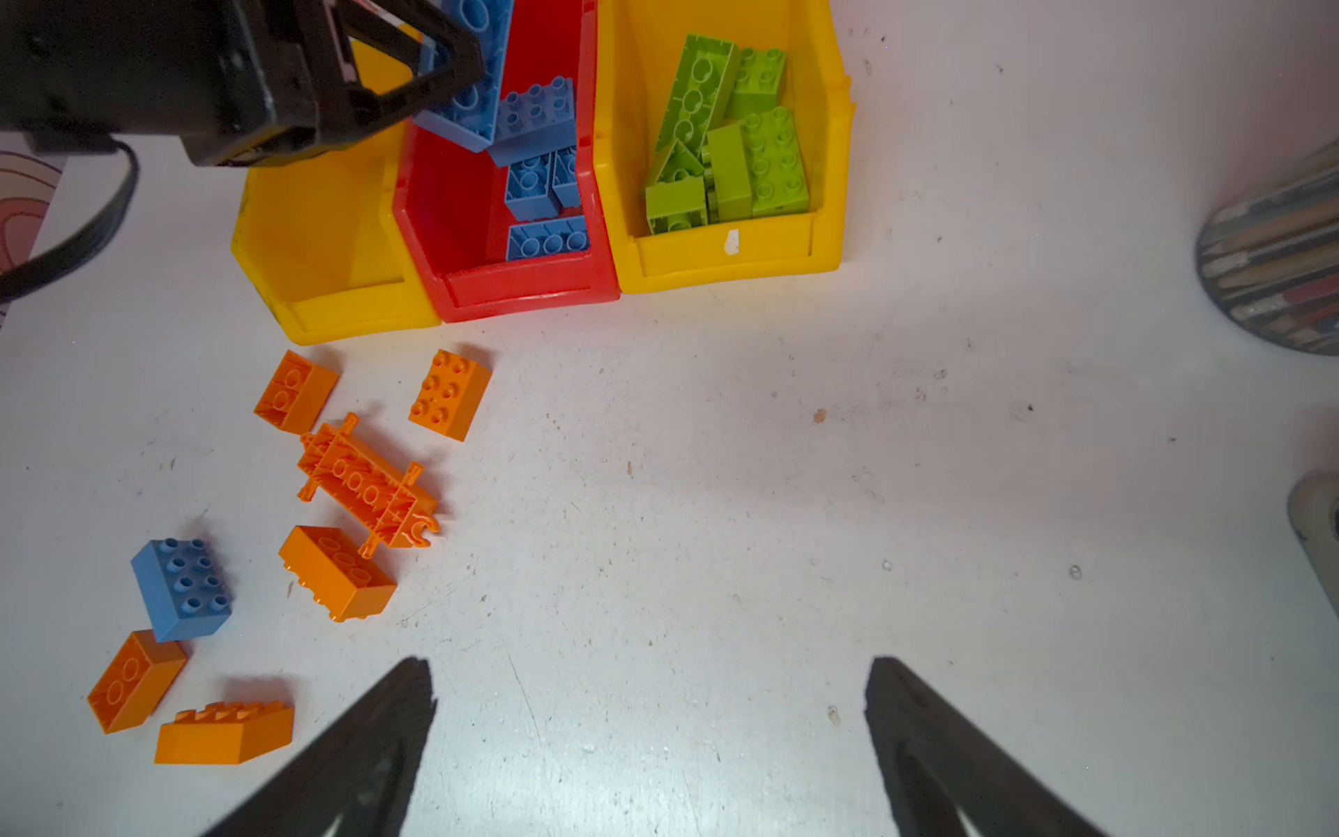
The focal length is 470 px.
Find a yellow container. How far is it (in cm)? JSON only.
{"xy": [644, 30], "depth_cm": 29.5}
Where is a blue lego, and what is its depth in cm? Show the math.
Pixel: (183, 591)
Edges: (165, 539), (198, 636)
Apparent size = sqrt((198 - 165)^2 + (636 - 539)^2) = 102 px
True size: about 6.7 cm
Distance = focal length * true size / apparent size = 470 * 6.7 / 102 = 30.9 cm
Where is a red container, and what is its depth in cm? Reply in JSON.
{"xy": [453, 216], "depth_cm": 30.3}
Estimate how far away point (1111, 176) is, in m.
0.248
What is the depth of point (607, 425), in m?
0.286
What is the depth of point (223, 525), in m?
0.343
